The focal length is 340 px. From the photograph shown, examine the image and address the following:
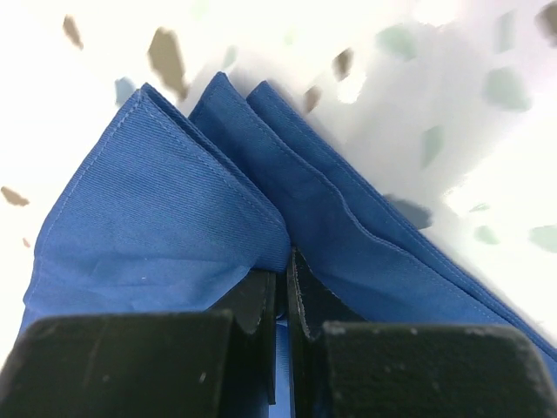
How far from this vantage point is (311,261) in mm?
140

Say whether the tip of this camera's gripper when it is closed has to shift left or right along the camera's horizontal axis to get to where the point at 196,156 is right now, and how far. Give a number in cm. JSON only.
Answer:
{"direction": "left", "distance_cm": 2.7}

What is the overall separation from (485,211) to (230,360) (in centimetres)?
11.8

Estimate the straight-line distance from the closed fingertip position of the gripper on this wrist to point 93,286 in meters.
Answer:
0.09

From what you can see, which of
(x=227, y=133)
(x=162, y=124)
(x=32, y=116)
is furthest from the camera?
(x=32, y=116)

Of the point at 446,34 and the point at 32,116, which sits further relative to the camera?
the point at 32,116

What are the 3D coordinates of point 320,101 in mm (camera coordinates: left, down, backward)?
(-13, -41, -124)

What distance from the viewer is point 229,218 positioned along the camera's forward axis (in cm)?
12.0

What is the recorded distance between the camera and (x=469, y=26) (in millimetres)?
104

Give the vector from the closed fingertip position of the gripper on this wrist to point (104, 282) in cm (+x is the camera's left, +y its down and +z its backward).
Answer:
(8.3, 1.4, -0.8)

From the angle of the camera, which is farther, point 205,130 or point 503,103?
point 205,130

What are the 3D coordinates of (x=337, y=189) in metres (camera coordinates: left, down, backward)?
(-0.019, -0.009, -0.127)

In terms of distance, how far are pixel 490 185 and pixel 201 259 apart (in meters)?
0.11

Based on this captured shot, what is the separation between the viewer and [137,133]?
4.29 inches

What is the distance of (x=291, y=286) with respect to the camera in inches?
3.85

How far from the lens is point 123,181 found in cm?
12.0

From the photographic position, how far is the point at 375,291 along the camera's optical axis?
0.14 metres

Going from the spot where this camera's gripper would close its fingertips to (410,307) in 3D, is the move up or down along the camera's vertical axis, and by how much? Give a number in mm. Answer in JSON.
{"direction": "down", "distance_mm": 20}

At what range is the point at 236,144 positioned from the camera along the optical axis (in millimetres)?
128

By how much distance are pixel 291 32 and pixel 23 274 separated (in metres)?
0.21

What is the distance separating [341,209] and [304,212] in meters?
0.01

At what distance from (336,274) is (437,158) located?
5.8cm

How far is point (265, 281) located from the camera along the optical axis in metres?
0.10

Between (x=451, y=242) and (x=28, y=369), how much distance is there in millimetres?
133

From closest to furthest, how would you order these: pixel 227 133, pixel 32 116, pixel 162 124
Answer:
pixel 162 124 < pixel 227 133 < pixel 32 116

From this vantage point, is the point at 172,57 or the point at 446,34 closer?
the point at 446,34

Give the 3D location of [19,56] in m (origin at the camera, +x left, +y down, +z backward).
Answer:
(0.116, -0.069, -0.147)
